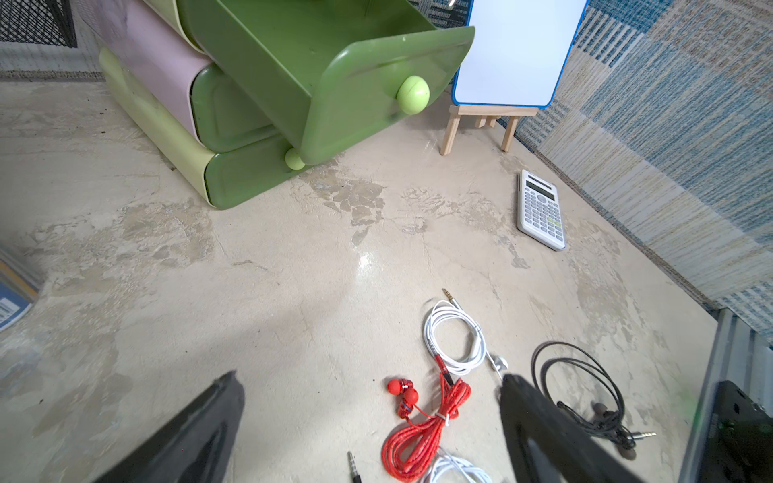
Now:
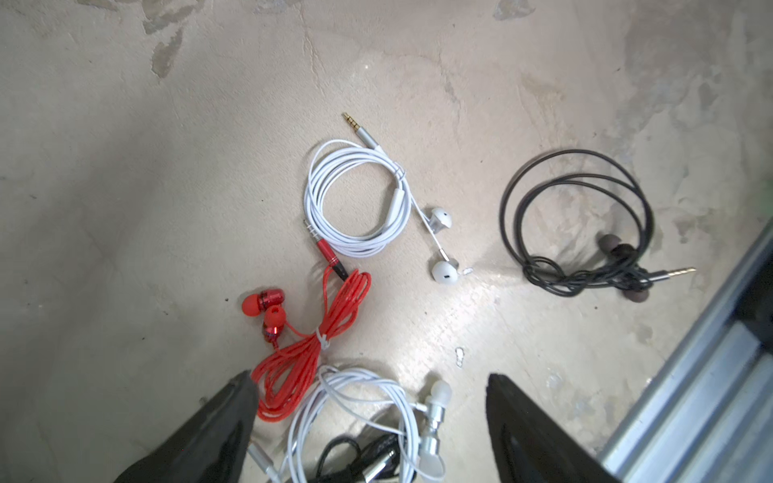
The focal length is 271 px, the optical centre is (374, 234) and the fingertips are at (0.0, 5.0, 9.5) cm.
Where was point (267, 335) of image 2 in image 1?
[403, 409]
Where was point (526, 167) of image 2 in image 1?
[541, 346]
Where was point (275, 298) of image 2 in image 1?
[409, 385]
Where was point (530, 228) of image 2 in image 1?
[551, 386]
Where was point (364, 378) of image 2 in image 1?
[464, 465]
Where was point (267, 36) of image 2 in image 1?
[407, 243]
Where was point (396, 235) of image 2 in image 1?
[476, 365]
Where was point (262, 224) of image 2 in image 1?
[398, 336]
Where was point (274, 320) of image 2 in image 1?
[412, 400]
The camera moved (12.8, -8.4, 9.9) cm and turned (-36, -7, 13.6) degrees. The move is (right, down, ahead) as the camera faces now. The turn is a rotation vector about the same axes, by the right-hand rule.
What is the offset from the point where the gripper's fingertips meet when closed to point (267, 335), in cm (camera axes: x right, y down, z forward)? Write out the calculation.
Same point in image 1: (403, 409)
Lens distortion: small
With the camera's turn undone = (403, 409) rotated by (36, 7, -13.6) degrees = (447, 208)
Shift in x = 447 − 267 = 180 px
Pixels from centre = 447 − 374 = 73 px
Depth = (focal length × move right − pixels from centre × move ahead) / shift = (271 × 12.8 − 73 × 9.9) / 180 = (3468.8 − 722.7) / 180 = 2746.1 / 180 = 15.3 cm
Right of the camera ≈ -6.0 cm
Down from the camera ≈ 5.3 cm
Offset = (right, down, depth) − fingertips = (-6.0, 5.3, 15.3) − (0.0, 5.0, 9.5) = (-6.0, 0.3, 5.8) cm
Between the fingers? no
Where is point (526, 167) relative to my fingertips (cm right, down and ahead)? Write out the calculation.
Same point in image 1: (541, 346)
Lens distortion: small
With the camera's turn undone = (541, 346) rotated by (36, 7, -13.6) degrees = (592, 121)
Shift in x = 592 − 526 = 66 px
Pixels from centre = 592 − 374 = 218 px
Depth = (focal length × move right − pixels from centre × move ahead) / shift = (271 × 12.8 − 218 × 9.9) / 66 = (3468.8 − 2158.2) / 66 = 1310.6 / 66 = 19.9 cm
Right of the camera ≈ 11.3 cm
Down from the camera ≈ -4.6 cm
Offset = (right, down, depth) − fingertips = (11.3, -4.6, 19.9) − (0.0, 5.0, 9.5) = (11.3, -9.6, 10.4) cm
Between the fingers? no
